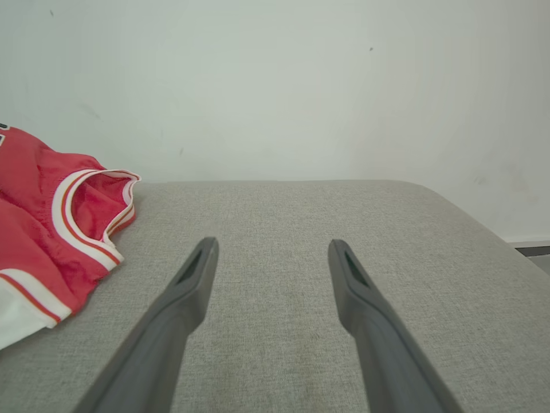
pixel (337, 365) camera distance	18 cm
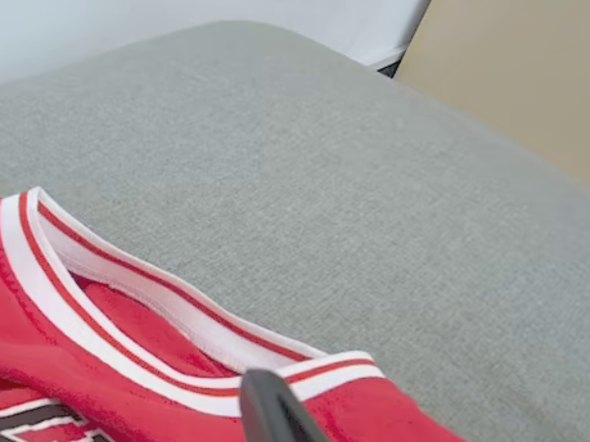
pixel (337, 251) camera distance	36 cm
